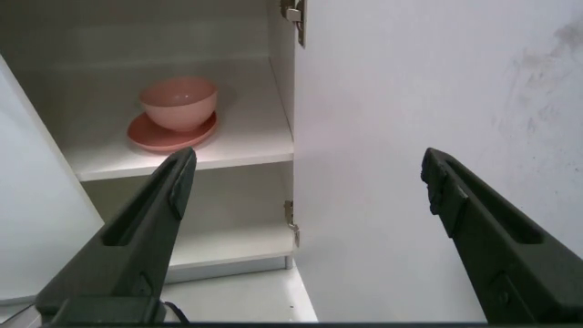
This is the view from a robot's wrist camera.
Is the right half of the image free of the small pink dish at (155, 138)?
Yes.

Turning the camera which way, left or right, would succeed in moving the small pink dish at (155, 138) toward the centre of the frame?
Left.

